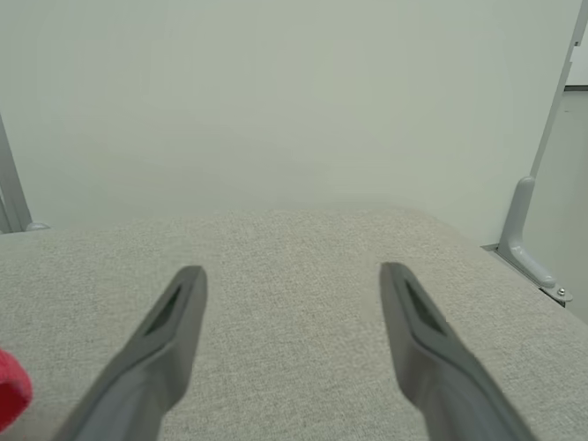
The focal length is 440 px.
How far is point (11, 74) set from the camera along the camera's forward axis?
0.584 meters

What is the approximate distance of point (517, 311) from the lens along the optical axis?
31.7 centimetres

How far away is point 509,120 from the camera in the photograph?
85.8 cm

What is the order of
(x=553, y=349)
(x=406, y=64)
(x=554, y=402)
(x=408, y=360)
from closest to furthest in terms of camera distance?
(x=408, y=360) < (x=554, y=402) < (x=553, y=349) < (x=406, y=64)

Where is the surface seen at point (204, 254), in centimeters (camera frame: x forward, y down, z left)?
(36.3, 2.9, 7.5)

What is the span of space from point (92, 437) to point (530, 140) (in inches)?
39.29

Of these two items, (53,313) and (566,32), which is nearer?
(53,313)

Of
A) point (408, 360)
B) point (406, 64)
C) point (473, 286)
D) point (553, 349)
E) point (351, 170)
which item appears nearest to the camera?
point (408, 360)

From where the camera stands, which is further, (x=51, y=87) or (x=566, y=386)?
(x=51, y=87)

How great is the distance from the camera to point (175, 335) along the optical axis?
0.083m

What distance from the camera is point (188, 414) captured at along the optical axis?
221 millimetres

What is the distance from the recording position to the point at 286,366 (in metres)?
0.253

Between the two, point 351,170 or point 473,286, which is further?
point 351,170

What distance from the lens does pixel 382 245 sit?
39.3 cm

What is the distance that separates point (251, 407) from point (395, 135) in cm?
65.5

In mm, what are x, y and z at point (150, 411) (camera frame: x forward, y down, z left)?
(72, 33, 25)

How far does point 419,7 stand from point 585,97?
11.109ft

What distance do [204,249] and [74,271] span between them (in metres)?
0.104

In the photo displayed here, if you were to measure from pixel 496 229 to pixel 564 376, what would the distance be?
77.4cm

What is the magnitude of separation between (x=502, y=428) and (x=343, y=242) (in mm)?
329

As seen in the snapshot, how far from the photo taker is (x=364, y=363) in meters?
0.260

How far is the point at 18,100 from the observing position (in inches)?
23.64

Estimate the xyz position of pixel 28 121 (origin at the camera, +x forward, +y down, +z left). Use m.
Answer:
(0.616, -0.144, 0.383)
